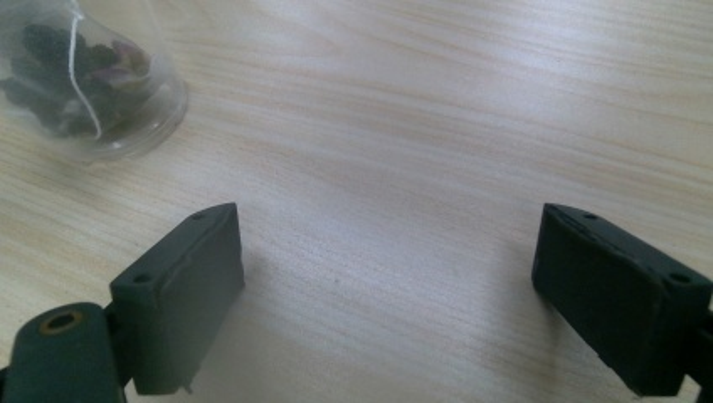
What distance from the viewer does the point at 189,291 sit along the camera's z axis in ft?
0.22

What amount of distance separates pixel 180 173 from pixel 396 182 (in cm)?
7.0

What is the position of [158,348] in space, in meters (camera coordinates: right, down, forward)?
(-0.033, 0.024, 0.060)

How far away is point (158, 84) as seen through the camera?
0.12 meters

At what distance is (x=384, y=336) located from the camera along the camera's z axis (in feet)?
0.31

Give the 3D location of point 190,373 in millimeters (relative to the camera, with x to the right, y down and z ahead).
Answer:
(-31, 32, 68)

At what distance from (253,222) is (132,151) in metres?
0.05

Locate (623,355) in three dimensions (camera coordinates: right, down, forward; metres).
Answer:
(0.046, 0.027, 0.063)

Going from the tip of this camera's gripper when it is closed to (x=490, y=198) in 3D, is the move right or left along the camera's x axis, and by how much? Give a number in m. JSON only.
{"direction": "right", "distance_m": 0.033}

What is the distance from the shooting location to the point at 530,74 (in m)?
0.14

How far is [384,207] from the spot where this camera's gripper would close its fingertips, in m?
0.005

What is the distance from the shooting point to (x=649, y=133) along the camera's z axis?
4.98 inches

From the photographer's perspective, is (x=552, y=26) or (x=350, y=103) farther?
(x=552, y=26)

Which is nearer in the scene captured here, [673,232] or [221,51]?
[673,232]

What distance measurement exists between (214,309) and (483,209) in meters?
0.08

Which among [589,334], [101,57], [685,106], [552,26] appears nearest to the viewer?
[589,334]

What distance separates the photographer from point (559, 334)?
94 mm

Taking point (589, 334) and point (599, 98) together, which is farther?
point (599, 98)

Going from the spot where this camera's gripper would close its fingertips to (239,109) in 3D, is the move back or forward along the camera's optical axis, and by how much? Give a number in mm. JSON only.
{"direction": "forward", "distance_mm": 19}

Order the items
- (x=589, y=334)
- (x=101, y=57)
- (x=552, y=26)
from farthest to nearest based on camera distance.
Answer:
(x=552, y=26) → (x=101, y=57) → (x=589, y=334)

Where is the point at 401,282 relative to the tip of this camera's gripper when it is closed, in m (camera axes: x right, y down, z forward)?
(0.004, 0.016, -0.011)

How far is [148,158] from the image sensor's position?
12.2 centimetres

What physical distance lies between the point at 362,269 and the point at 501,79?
0.09 meters

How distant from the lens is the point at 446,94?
0.14 metres

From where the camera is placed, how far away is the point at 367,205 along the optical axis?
0.11 meters

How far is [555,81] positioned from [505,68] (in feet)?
0.06

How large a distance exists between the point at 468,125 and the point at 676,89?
83mm
